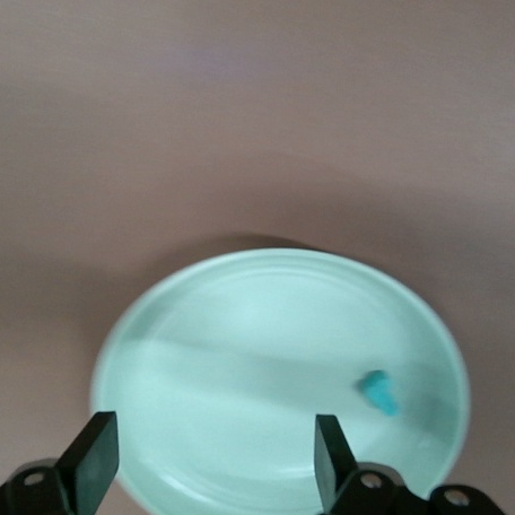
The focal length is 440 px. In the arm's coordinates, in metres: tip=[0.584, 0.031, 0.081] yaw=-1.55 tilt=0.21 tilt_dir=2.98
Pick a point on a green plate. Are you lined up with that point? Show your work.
Green plate: pixel (256, 351)
Spot straight below the gripper: (232, 333)
Gap right in the image ≈ 0.014 m
Gap up in the image ≈ -0.011 m
Image right, in the arm's axes = (cos(yaw), sin(yaw)) = (cos(-1.55), sin(-1.55)) = (0.021, -1.000)
Image up, in the arm's axes = (-sin(yaw), cos(yaw)) = (1.000, 0.021)
Move = gap right × image right + gap up × image up = 0.014 × (0.021, -1.000) + (-0.011) × (1.000, 0.021) = (-0.011, -0.014) m
Target = tip + move = (0.584, 0.031) + (-0.011, -0.014) = (0.573, 0.017) m
Distance to move = √((-0.011)² + (-0.014)²) = 0.018 m
Lined up (within 0.02 m)? 0.018 < 0.02, so yes
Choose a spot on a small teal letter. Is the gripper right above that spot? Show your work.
Small teal letter: pixel (380, 391)
Spot straight below the gripper: (232, 333)
Gap right in the image ≈ 0.082 m
Gap up in the image ≈ -0.033 m
Image right, in the arm's axes = (cos(yaw), sin(yaw)) = (cos(-1.55), sin(-1.55)) = (0.021, -1.000)
Image up, in the arm's axes = (-sin(yaw), cos(yaw)) = (1.000, 0.021)
Move = gap right × image right + gap up × image up = 0.082 × (0.021, -1.000) + (-0.033) × (1.000, 0.021) = (-0.031, -0.083) m
Target = tip + move = (0.584, 0.031) + (-0.031, -0.083) = (0.553, -0.052) m
Distance to move = √((-0.031)² + (-0.083)²) = 0.089 m
Lined up (within 0.02 m)? 0.089 ≥ 0.02, so no
